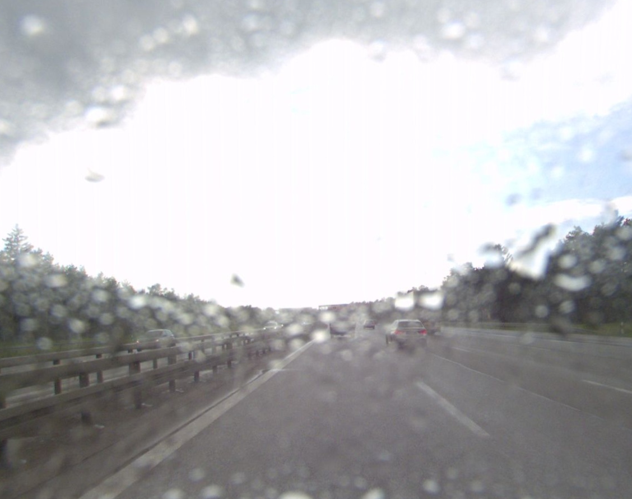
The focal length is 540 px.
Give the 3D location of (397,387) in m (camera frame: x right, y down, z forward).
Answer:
(1.84, 3.06, 11.84)

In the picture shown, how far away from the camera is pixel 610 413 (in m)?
8.09

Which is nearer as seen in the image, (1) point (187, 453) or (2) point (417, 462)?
(2) point (417, 462)

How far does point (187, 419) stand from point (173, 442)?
1.61m

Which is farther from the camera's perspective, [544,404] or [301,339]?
[301,339]

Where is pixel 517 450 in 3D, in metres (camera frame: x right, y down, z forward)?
(2.28, 2.25, 5.84)

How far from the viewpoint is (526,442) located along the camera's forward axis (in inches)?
246

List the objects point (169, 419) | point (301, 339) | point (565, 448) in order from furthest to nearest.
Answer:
point (301, 339) → point (169, 419) → point (565, 448)

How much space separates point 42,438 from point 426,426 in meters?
5.29

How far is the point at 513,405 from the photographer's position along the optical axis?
8.78m

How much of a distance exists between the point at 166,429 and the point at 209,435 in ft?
2.01

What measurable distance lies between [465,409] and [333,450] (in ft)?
11.5

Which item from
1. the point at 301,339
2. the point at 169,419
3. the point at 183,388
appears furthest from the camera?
the point at 301,339

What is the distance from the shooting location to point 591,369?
1456 cm

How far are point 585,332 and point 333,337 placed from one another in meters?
21.2

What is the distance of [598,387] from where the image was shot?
422 inches

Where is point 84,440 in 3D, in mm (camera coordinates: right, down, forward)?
(-3039, 2499, 7026)

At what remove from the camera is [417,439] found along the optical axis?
21.8ft

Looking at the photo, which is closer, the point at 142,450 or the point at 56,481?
the point at 56,481

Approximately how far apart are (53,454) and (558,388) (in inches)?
363

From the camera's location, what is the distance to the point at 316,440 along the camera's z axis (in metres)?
6.73

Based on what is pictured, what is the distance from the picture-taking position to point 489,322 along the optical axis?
250ft

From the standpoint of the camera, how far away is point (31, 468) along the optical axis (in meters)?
5.67
